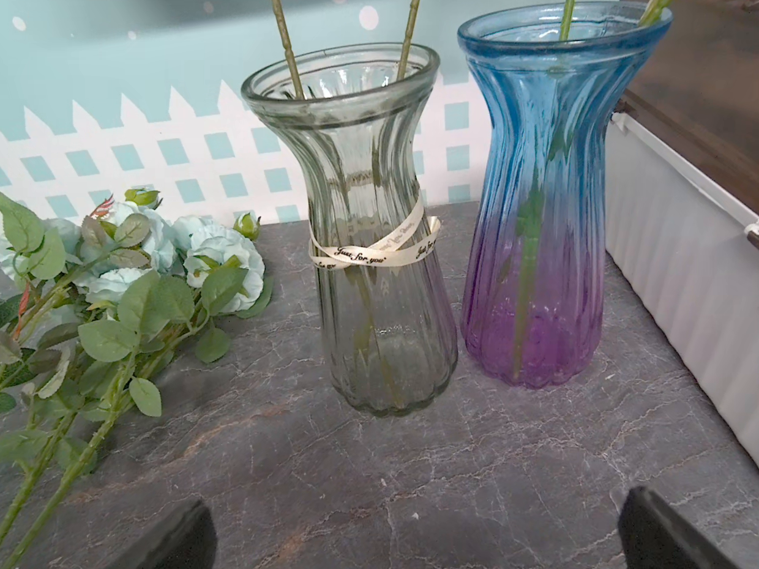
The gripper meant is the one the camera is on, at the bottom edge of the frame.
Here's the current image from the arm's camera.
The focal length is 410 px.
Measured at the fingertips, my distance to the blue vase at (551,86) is 0.184 m.
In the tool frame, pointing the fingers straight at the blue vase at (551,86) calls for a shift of 0.064 m to the right and 0.085 m up.
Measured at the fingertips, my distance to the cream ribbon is 0.157 m.
